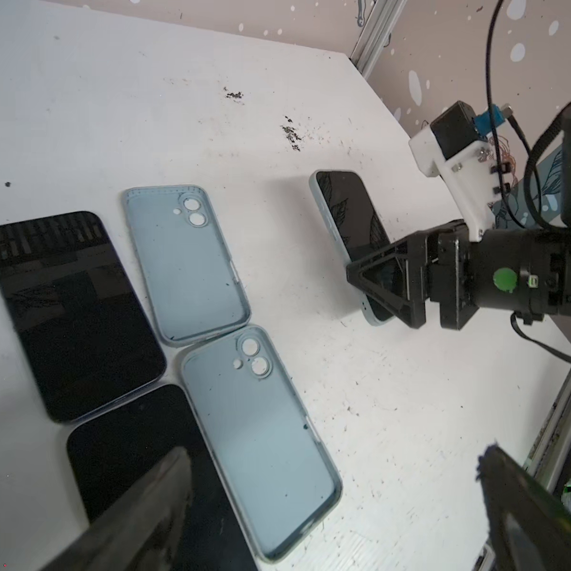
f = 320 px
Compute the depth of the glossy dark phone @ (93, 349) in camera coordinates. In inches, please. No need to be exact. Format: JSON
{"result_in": 9}
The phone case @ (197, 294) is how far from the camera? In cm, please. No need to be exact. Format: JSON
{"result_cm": 28}
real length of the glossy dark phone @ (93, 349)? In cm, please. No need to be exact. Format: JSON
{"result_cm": 15}
